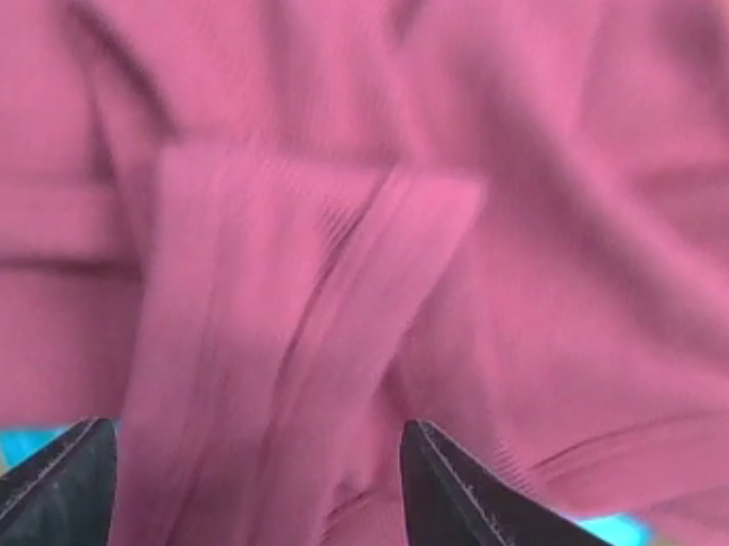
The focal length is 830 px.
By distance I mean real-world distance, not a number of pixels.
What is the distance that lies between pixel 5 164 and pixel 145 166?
29 millimetres

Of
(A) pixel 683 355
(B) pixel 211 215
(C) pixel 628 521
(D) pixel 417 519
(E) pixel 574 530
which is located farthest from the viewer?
(C) pixel 628 521

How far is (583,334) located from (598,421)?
0.025 m

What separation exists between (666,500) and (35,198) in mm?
176

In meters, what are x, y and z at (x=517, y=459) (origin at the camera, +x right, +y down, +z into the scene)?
(0.037, 0.046, 0.203)

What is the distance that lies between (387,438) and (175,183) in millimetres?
84

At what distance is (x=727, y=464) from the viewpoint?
21.9cm

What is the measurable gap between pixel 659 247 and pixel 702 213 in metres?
0.033

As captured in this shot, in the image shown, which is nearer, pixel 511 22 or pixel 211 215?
pixel 211 215

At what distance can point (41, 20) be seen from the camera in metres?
0.176

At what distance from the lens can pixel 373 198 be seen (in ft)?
0.546

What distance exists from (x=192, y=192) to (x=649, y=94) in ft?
0.421

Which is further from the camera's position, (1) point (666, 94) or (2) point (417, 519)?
(1) point (666, 94)

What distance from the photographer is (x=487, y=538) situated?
0.299ft

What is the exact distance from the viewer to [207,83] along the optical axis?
0.176 metres

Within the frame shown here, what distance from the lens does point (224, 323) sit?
163 mm

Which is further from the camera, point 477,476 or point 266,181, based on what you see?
point 266,181

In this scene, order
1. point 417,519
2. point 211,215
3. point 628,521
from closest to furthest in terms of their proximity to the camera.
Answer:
point 417,519 < point 211,215 < point 628,521

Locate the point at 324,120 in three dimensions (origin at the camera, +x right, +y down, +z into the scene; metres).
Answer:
(-0.009, -0.033, 0.181)

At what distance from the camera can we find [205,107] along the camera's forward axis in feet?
0.579

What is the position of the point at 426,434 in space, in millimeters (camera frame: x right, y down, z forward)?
(10, 26, 135)

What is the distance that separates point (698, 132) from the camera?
231mm

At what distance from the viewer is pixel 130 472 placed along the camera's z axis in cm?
16.3
